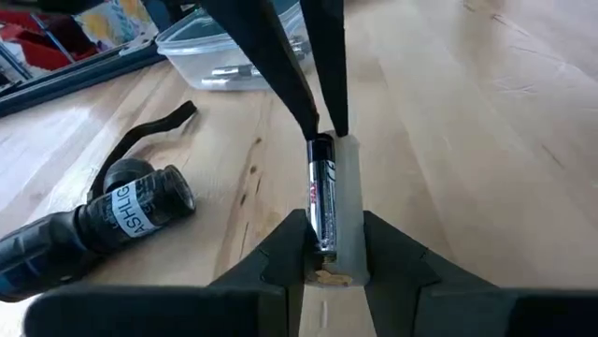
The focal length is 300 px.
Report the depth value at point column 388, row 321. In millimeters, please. It's roughly 76 millimeters from the lens.
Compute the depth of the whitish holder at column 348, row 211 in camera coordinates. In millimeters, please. The camera is 95 millimeters from the whitish holder at column 348, row 211.
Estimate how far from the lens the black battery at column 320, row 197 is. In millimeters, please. The camera is 97 millimeters from the black battery at column 320, row 197.
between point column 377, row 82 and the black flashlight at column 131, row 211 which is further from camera The more distant is point column 377, row 82.
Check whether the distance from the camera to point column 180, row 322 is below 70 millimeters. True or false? True
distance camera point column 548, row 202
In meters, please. It's roughly 0.109 meters from the lens.
